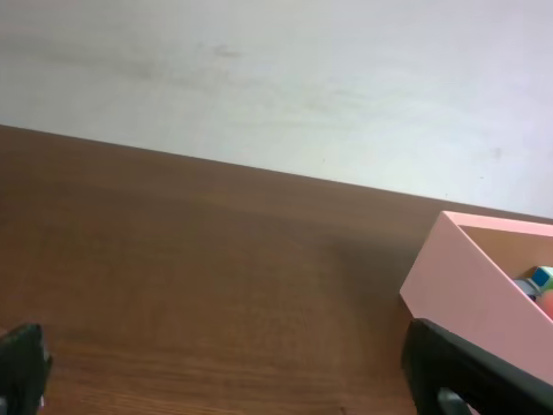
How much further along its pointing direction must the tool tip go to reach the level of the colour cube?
22.4 cm
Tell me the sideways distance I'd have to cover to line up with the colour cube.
Right by 31.4 cm
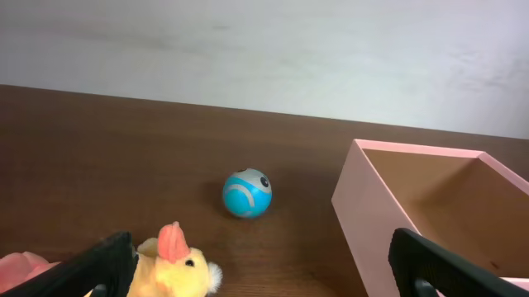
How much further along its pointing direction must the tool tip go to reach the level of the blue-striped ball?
17.5 cm
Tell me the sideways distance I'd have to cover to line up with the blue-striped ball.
Left by 2.1 cm
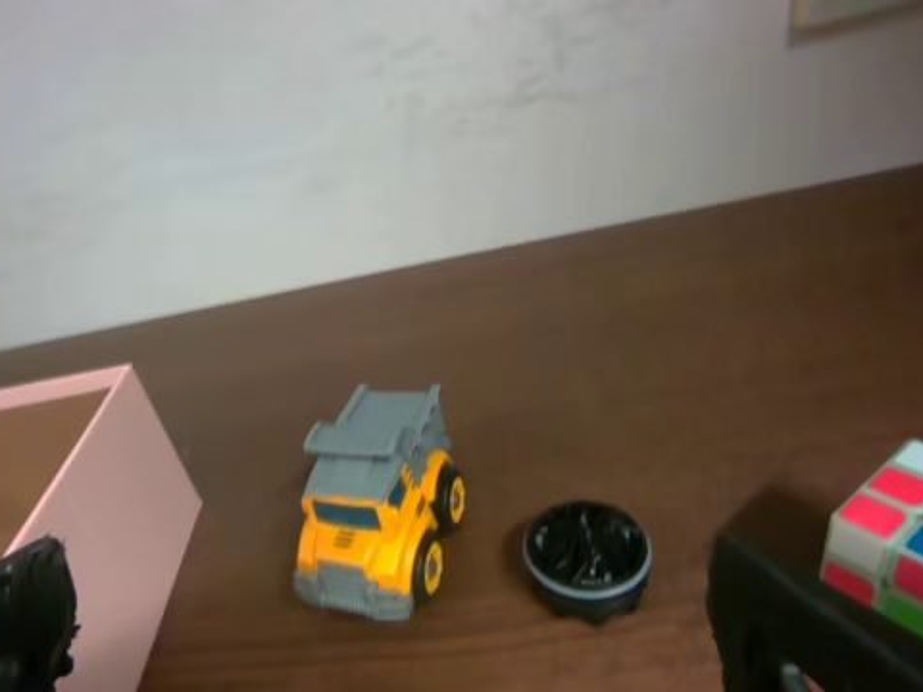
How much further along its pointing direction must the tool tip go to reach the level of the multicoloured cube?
8.8 cm
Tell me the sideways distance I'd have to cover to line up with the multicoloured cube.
Right by 17.5 cm
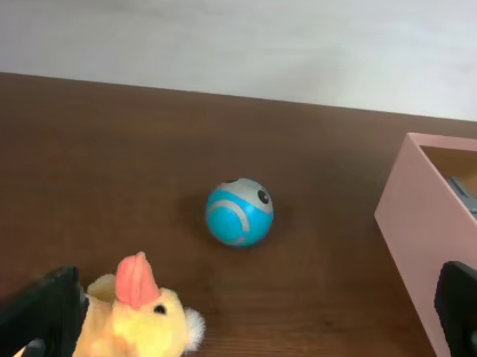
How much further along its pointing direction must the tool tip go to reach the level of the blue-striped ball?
17.4 cm
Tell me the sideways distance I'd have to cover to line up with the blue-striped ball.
Left by 2.1 cm
